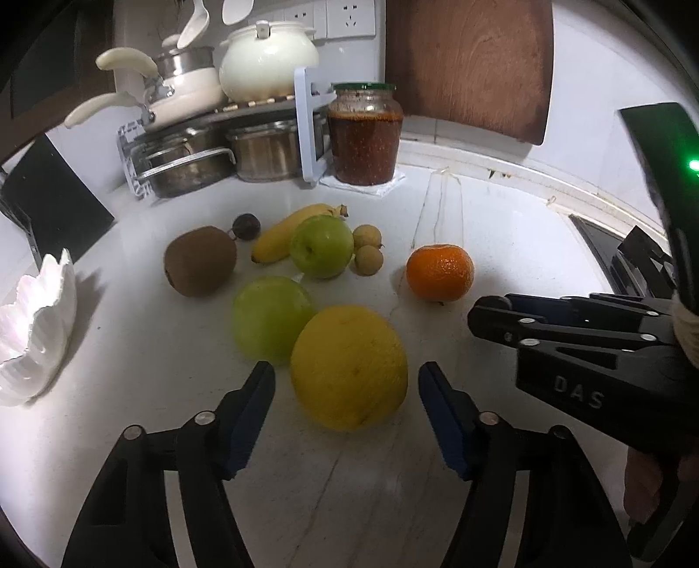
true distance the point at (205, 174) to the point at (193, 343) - 13.7 inches
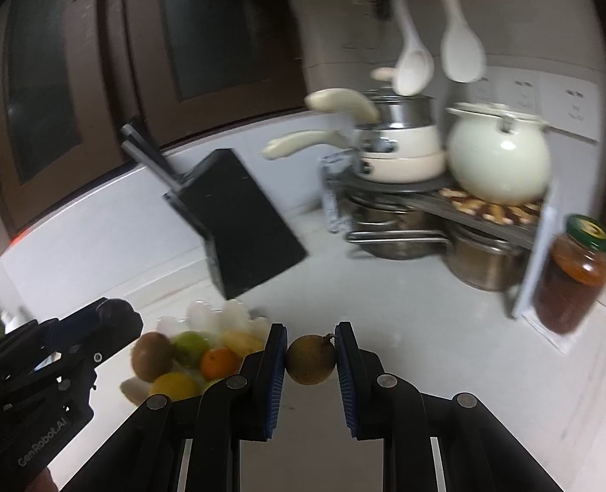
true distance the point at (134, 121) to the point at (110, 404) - 16.0 inches
